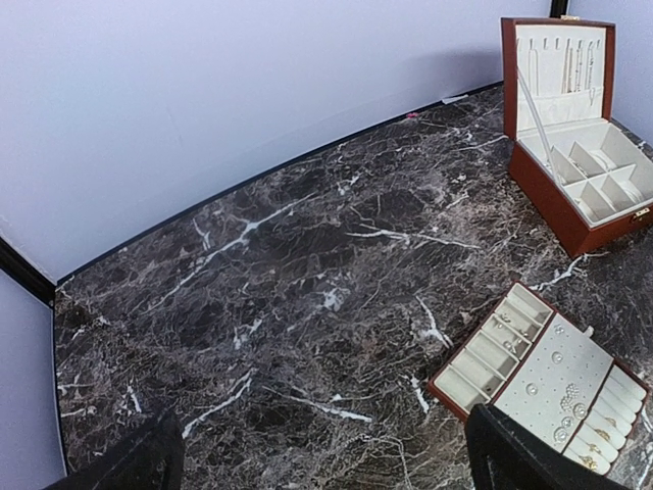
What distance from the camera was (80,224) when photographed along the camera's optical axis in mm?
466

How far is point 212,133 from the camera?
1.568ft

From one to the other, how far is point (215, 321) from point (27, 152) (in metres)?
0.353

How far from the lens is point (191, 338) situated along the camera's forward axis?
390 mm

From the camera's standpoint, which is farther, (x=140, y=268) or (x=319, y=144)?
(x=319, y=144)

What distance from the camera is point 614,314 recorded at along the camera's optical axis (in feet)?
1.017

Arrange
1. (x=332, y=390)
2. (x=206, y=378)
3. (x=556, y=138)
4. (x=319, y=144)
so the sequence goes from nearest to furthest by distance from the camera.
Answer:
(x=332, y=390), (x=206, y=378), (x=556, y=138), (x=319, y=144)

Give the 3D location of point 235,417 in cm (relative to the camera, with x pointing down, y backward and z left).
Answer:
(17.6, -32.7, 8.6)

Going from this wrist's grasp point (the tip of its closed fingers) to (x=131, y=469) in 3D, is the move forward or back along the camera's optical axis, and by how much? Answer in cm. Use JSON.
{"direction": "back", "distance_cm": 3.0}

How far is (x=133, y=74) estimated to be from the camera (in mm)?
365

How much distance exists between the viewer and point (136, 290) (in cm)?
44.6

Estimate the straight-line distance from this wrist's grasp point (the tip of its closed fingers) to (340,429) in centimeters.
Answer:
24.7

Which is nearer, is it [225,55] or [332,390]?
[332,390]

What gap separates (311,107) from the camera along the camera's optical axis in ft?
1.716

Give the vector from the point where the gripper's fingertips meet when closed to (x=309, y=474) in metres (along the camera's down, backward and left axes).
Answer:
(0.161, -0.191, 0.010)

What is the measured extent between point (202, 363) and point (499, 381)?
0.314m

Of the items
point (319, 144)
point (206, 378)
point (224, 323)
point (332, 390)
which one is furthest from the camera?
point (319, 144)

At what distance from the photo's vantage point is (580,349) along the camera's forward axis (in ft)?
0.918

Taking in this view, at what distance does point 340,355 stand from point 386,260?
128 mm

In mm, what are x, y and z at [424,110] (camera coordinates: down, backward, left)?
(-247, -587, -195)

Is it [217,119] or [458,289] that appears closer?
[458,289]

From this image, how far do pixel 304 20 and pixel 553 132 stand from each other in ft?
1.303

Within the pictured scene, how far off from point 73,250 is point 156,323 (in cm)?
23.5

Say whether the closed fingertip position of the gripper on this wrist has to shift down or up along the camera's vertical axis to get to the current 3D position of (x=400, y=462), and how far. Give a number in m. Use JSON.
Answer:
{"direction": "down", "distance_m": 0.146}

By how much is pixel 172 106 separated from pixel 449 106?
47.8 cm

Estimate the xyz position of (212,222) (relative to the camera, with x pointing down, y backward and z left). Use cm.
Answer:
(-3.6, -49.7, 15.4)

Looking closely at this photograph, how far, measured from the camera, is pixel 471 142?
51.8 centimetres
